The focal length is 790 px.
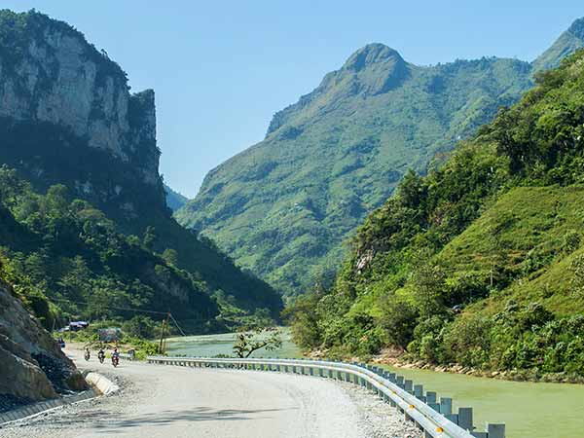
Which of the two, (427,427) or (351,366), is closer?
(427,427)

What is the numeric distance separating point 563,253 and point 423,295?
1238 centimetres

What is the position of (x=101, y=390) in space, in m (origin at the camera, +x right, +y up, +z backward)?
(-7.20, -6.50, -29.84)

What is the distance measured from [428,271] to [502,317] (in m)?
14.5

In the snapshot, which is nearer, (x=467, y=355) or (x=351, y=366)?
(x=351, y=366)

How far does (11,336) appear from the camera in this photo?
77.1 ft

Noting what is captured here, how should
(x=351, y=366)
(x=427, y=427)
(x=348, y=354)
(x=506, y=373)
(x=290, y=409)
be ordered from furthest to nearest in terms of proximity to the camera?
1. (x=348, y=354)
2. (x=506, y=373)
3. (x=351, y=366)
4. (x=290, y=409)
5. (x=427, y=427)

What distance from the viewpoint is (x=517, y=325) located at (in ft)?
185

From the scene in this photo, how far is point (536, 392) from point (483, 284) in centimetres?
2984

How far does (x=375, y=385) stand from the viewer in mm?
22299

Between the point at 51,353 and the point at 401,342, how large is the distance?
46.9 meters

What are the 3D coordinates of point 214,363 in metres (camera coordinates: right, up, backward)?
(-4.73, -8.83, -48.38)

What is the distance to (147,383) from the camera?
103 feet

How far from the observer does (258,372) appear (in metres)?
38.9

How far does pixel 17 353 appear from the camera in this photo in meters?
21.0

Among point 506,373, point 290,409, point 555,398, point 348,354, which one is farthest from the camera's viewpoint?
point 348,354

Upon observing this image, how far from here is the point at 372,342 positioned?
243 feet

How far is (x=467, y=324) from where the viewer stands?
5980 centimetres

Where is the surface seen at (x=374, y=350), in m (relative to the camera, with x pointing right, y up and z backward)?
(7.54, -12.11, -73.20)

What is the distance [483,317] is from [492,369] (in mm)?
7868

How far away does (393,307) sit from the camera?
71.8 metres

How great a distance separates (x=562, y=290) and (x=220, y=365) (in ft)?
84.8

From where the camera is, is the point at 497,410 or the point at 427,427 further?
the point at 497,410
